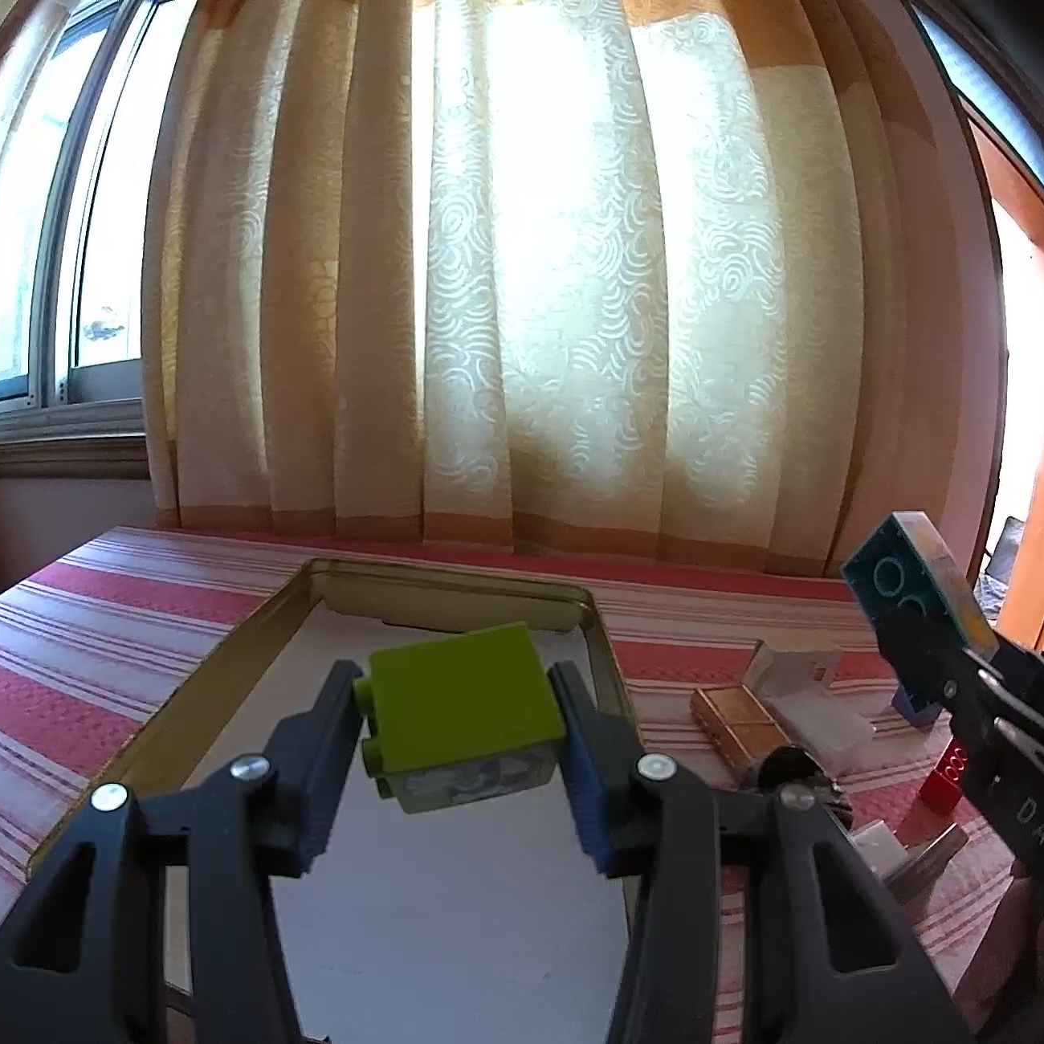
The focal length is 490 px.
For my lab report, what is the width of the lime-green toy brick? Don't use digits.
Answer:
four centimetres
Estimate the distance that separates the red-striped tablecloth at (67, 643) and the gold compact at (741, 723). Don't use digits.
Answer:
forty-six centimetres
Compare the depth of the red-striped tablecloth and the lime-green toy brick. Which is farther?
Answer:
the red-striped tablecloth
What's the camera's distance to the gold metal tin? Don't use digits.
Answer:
twenty centimetres
